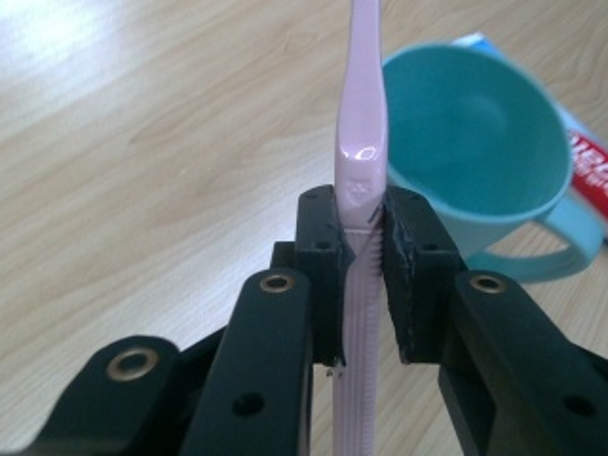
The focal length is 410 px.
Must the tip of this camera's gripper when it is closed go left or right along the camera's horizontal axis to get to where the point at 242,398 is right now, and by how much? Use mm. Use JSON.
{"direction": "left", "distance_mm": 26}

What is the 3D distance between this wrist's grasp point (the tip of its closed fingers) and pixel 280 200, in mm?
144

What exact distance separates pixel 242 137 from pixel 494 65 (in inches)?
6.05

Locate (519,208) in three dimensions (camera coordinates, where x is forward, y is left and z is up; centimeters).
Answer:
(18.3, -9.9, 0.9)

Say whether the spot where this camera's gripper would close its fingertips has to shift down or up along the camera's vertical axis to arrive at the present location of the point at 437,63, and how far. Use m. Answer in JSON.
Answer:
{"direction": "up", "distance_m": 0.075}

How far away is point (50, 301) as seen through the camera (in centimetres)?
21.7

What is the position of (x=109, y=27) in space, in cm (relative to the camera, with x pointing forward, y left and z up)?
(29.4, 13.4, 13.9)

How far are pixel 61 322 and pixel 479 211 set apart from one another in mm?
225

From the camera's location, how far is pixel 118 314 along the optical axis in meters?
0.217

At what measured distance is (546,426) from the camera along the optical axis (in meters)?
0.046

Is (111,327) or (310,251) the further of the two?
(111,327)

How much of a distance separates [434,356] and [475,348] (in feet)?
0.064

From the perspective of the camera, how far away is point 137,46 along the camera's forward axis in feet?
0.947

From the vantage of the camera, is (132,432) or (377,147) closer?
(132,432)

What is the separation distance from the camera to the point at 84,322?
0.214 meters

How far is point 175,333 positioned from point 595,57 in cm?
38.3

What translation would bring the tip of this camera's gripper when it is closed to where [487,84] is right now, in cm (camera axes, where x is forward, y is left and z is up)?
(7.2, -6.6, 6.8)

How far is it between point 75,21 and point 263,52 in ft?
0.423

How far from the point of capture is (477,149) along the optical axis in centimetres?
20.8

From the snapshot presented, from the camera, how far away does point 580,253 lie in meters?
0.154

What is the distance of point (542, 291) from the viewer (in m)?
0.239

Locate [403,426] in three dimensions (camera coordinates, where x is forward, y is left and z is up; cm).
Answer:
(20.4, -5.1, -10.0)

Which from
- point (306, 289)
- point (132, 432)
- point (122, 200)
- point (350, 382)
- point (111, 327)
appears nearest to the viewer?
point (132, 432)

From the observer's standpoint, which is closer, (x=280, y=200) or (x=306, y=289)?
(x=306, y=289)

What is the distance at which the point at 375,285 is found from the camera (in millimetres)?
99

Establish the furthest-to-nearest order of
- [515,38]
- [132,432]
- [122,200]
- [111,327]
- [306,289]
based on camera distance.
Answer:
[515,38] → [122,200] → [111,327] → [306,289] → [132,432]
